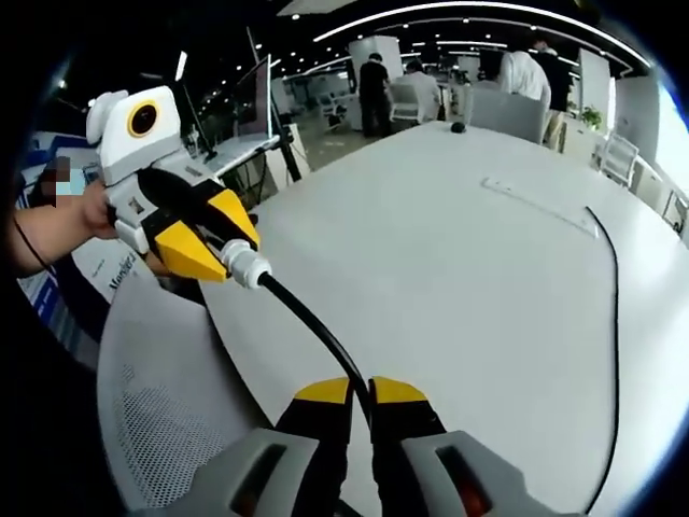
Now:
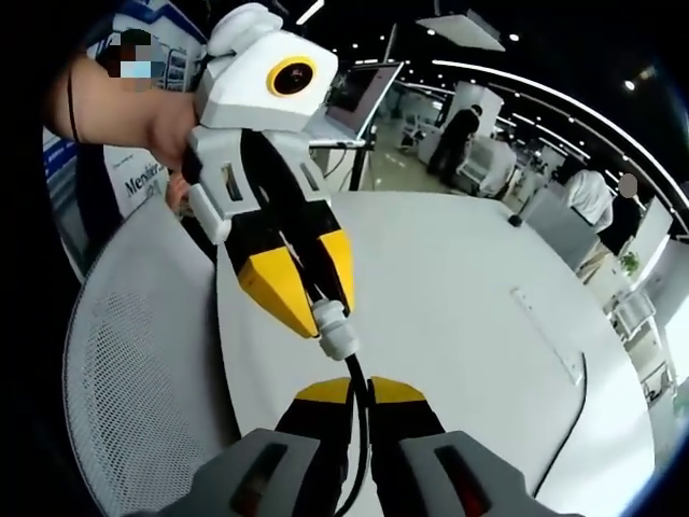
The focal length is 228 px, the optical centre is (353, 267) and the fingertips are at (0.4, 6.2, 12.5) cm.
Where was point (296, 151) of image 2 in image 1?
[180, 162]
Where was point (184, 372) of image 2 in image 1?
[211, 401]
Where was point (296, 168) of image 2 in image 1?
[181, 171]
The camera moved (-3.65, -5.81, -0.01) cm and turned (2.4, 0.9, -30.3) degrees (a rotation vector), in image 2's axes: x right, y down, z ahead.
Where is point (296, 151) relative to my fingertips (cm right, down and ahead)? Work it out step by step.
In image 1: (180, 162)
Lens distortion: too large to triangulate
Estimated depth ~ 13.5 cm
Right of the camera ~ -3.8 cm
Down from the camera ~ -7.7 cm
Offset = (right, down, depth) - fingertips = (-3.8, -7.7, 13.5) - (0.4, 6.2, 12.5) = (-4.2, -13.9, 1.0) cm
Would closing now pinch that exact spot? no
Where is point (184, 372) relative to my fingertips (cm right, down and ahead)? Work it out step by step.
In image 1: (211, 401)
Lens distortion: too large to triangulate
Estimated depth ~ 18.6 cm
Right of the camera ~ -19.3 cm
Down from the camera ~ 12.0 cm
Offset = (right, down, depth) - fingertips = (-19.3, 12.0, 18.6) - (0.4, 6.2, 12.5) = (-19.7, 5.8, 6.1) cm
Would closing now pinch that exact spot? no
